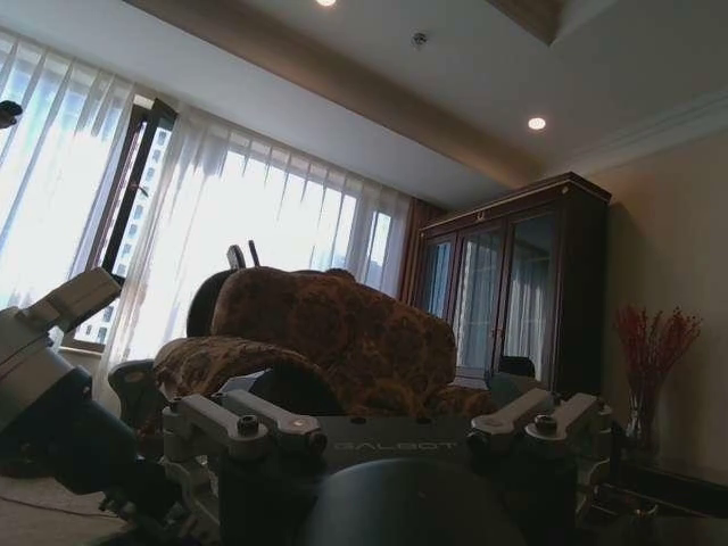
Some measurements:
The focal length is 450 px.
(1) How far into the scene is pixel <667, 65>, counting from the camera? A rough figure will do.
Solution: 225cm
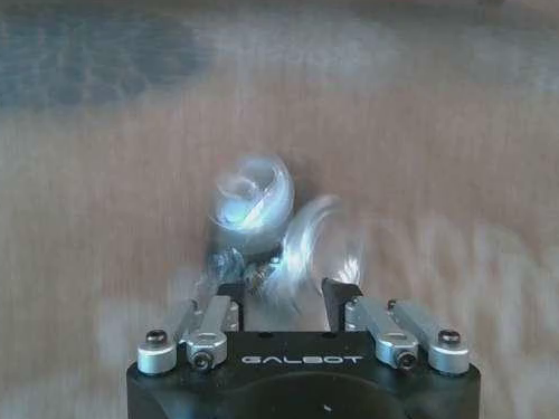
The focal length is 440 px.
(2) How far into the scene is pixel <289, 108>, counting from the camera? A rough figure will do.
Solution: 46cm
